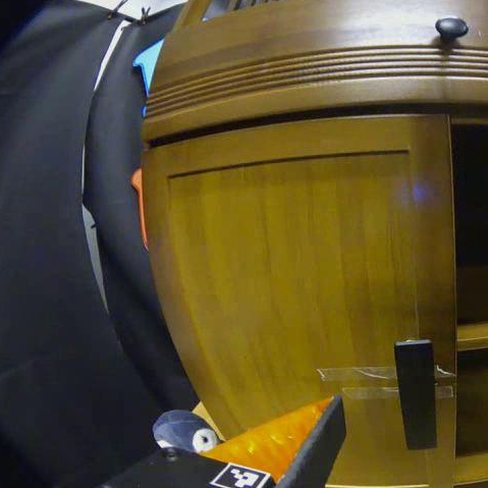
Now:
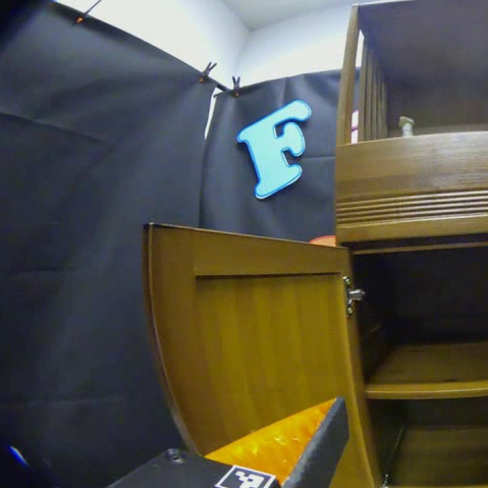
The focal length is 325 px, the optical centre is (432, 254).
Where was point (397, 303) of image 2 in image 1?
hidden
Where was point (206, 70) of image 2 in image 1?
[116, 7]
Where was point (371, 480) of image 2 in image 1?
hidden
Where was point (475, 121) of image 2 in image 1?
hidden
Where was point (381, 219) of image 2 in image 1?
[192, 107]
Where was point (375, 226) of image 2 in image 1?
[182, 117]
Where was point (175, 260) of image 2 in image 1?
moved
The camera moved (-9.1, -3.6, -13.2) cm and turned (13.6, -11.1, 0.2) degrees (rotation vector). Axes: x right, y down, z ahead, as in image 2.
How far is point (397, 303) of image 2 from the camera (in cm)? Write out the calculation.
Match in image 1: hidden, so can't triangulate
Depth ≈ 68.6 cm
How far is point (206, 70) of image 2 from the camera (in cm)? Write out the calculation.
Match in image 1: (116, 7)
Lens distortion: too large to triangulate
Depth ≈ 71.8 cm
